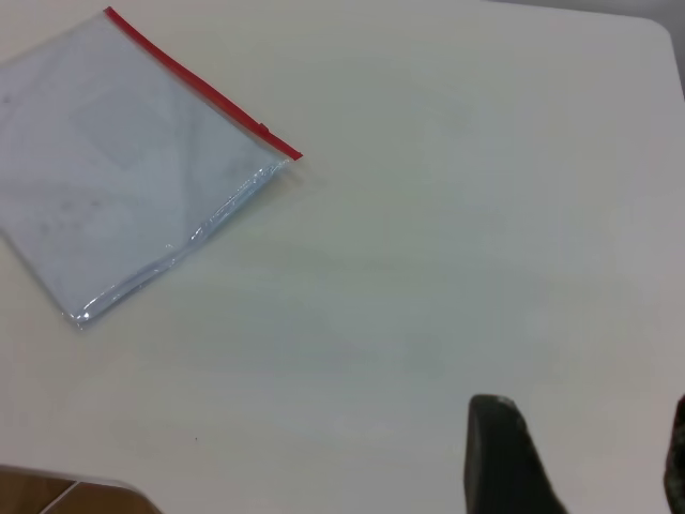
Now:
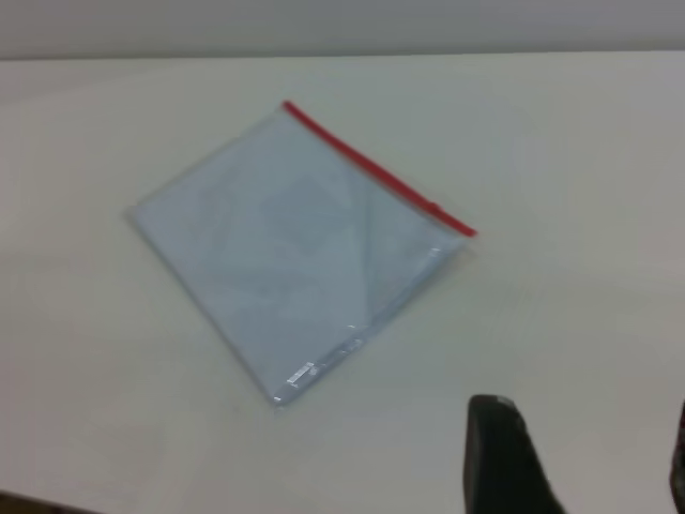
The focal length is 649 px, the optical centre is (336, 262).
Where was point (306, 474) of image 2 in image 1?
[107, 394]
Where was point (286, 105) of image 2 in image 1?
[107, 11]
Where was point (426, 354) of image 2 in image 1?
[243, 274]
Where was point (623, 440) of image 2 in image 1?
[423, 353]
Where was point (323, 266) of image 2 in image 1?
[139, 182]
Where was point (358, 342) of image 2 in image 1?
[172, 260]
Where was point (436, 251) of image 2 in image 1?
[260, 173]
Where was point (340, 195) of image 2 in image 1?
[162, 110]
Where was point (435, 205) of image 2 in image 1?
[261, 127]
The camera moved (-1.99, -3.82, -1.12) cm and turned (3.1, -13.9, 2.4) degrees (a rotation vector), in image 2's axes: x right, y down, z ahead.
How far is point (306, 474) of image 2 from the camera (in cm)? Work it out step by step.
Same point in image 1: (107, 394)
Lens distortion: small
With the camera's turn undone = (107, 394) rotated by (-3.1, 13.9, -2.4) degrees = (277, 429)
Disparity in y = 429 - 474 = -45 px
Pixels from centre = 429 - 262 = 167 px
Depth = (focal length × move down - pixels from centre × move ahead) / disparity = (649 × (-3.82) - 167 × (-1.12)) / (-45) = (-2479.18 - (-187.04)) / (-45) = -2292.14 / (-45) = 50.9 cm
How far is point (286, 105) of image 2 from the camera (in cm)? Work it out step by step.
Same point in image 1: (107, 11)
Lens distortion: small
With the camera's turn undone = (107, 11) rotated by (-3.1, 13.9, -2.4) degrees = (267, 69)
Disparity in y = 69 - 105 = -36 px
Pixels from centre = 69 - 262 = -193 px
Depth = (focal length × move down - pixels from centre × move ahead) / disparity = (649 × (-3.82) - (-193) × (-1.12)) / (-36) = (-2479.18 - 216.16) / (-36) = -2695.34 / (-36) = 74.9 cm
